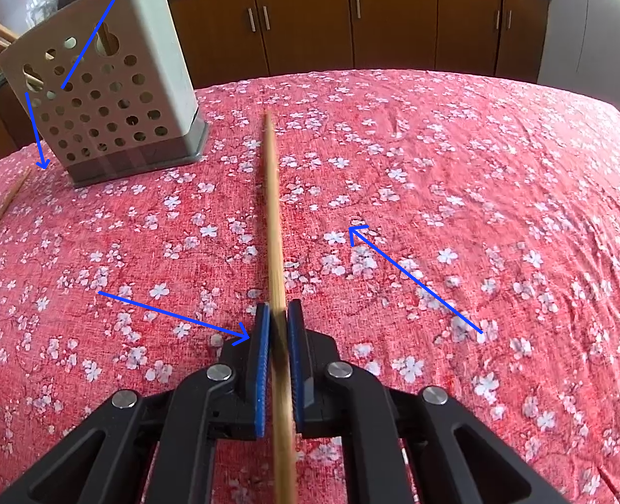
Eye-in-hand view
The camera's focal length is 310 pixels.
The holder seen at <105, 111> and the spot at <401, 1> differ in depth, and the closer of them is the holder seen at <105, 111>.
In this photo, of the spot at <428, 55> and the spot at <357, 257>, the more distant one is the spot at <428, 55>.
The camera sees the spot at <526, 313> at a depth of 12.0 centimeters.
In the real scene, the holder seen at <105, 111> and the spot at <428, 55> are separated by 146.1 centimeters, point to point.
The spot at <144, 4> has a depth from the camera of 11.2 centimeters.
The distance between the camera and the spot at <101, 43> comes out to 12.0 centimeters.
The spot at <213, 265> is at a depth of 15.0 centimeters.
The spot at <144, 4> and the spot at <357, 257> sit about 18.5 centimeters from each other.
